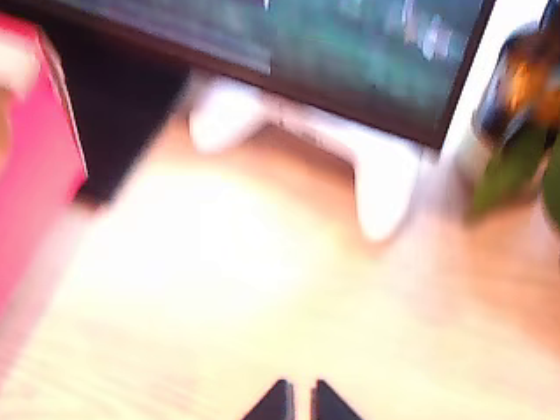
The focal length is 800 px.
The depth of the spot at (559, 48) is 44.1 cm.
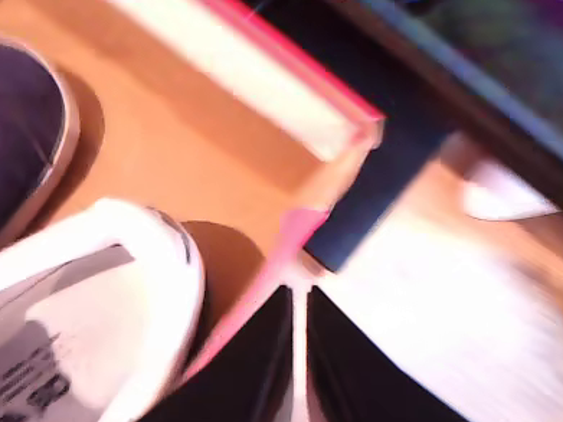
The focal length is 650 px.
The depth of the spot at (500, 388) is 30.8 cm.
